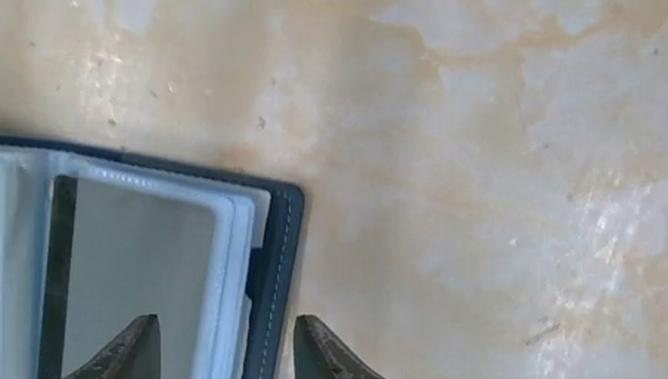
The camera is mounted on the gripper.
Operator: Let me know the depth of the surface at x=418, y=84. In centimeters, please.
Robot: Approx. 17.8 cm.
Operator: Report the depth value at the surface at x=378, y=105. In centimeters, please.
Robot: Approx. 18.0 cm.
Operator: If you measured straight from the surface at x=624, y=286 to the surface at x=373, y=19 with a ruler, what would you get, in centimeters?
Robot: Approx. 9.7 cm.
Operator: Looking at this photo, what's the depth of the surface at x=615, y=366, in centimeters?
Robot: Approx. 18.1 cm.
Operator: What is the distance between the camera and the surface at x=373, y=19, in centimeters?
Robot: Approx. 17.7 cm.
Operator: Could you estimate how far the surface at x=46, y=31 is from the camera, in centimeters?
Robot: Approx. 19.2 cm.
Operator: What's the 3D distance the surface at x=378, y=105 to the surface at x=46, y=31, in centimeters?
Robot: Approx. 10.5 cm.
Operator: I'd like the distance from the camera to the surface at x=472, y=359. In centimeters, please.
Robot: Approx. 18.6 cm.
